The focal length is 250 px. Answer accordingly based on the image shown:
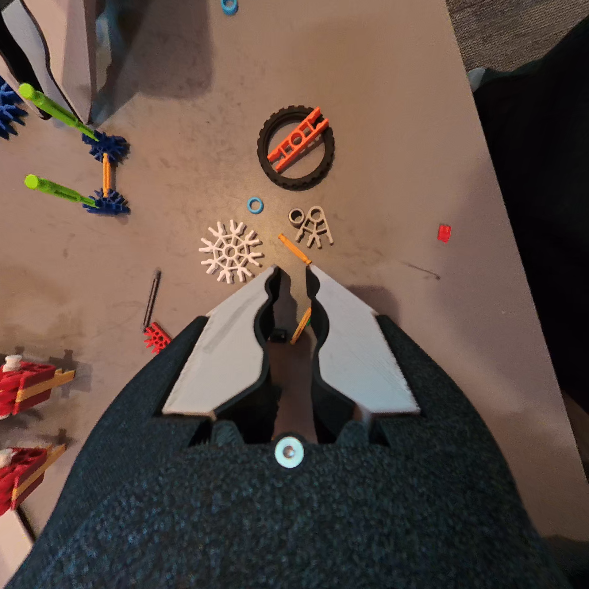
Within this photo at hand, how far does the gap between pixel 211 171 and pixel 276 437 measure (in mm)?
175

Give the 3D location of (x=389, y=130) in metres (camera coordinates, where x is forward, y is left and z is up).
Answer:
(0.145, -0.056, 0.096)

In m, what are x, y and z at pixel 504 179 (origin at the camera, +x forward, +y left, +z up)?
(0.166, -0.141, 0.077)

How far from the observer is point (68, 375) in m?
0.158

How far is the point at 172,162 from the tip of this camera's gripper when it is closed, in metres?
0.100

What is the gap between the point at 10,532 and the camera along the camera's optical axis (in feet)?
0.563

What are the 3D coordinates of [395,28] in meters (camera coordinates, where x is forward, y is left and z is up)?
(0.140, -0.057, 0.151)

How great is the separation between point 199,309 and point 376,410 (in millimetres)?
128

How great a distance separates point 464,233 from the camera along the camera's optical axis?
0.147 metres

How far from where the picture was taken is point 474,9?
0.774 metres

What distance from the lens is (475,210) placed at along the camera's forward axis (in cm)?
14.6

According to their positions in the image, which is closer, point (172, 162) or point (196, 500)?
point (196, 500)

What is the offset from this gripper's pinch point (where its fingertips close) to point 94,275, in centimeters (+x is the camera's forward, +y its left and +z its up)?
(0.8, 12.9, -0.3)

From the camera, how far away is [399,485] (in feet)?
0.153

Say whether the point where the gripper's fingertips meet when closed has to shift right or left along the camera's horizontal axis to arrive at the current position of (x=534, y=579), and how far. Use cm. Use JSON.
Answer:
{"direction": "right", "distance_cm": 3.7}

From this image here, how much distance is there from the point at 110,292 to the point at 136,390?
0.401 ft

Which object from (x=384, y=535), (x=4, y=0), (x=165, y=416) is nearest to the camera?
(x=384, y=535)

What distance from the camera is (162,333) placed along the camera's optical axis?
0.514 feet

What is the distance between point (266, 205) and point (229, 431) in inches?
5.04

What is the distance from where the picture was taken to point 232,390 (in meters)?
0.068

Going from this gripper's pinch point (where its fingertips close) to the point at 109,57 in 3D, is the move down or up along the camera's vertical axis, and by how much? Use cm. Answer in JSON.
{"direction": "up", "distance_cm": 12.7}

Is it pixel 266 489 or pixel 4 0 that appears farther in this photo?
pixel 4 0

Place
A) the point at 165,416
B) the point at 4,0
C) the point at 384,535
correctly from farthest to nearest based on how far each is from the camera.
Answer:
the point at 4,0 → the point at 165,416 → the point at 384,535

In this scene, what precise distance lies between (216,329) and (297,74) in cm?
15.5

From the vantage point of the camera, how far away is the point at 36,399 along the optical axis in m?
0.138

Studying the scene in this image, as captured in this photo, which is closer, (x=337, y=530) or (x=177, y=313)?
(x=337, y=530)

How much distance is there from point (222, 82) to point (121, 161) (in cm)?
7.8
